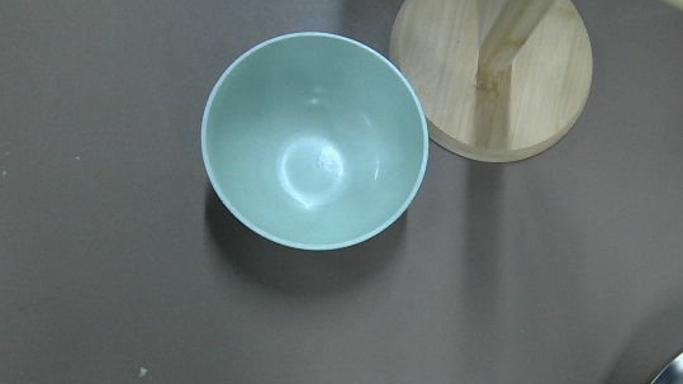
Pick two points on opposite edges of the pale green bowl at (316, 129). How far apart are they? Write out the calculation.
Physical size ≈ 13.3 cm
Opposite edges: (202, 141), (427, 141)
Size in the image = 427 − 202 = 225 px
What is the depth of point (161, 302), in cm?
38.1
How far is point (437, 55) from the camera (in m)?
0.414
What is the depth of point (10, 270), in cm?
37.1
